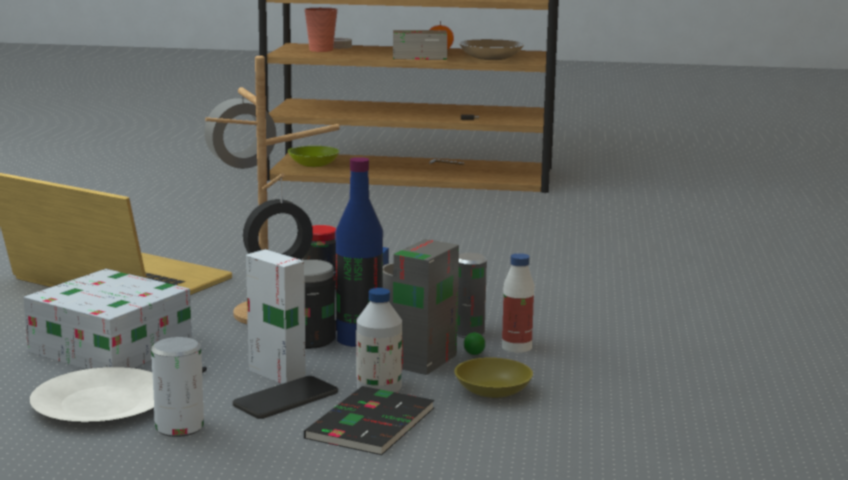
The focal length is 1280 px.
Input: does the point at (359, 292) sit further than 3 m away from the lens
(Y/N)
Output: N
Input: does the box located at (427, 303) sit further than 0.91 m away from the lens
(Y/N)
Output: Y
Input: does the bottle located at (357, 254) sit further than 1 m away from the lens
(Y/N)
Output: Y
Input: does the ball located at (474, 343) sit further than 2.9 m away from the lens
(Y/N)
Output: N
